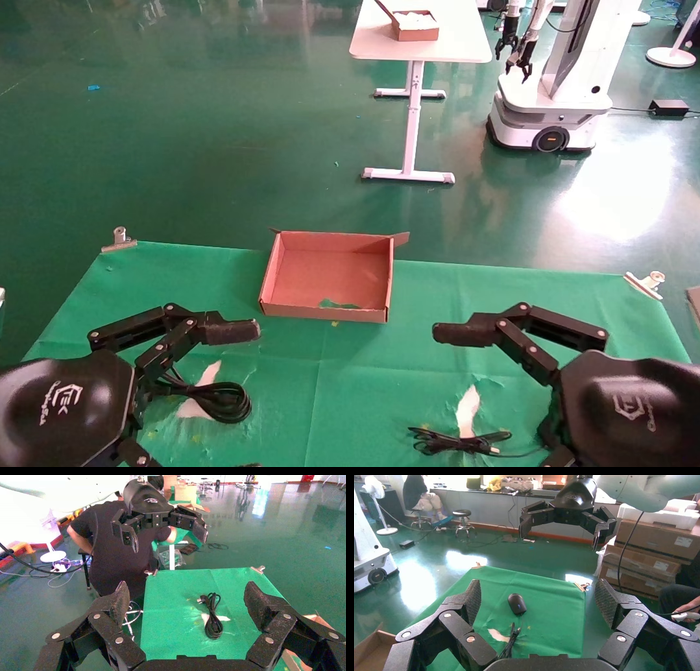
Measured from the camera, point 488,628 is sixty-four centimetres away.
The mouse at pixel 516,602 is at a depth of seventy-two centimetres.
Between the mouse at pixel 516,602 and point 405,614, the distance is one hundred sixty-six centimetres.
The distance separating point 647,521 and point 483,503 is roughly three hundred centimetres.
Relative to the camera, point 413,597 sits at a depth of two hundred one centimetres.
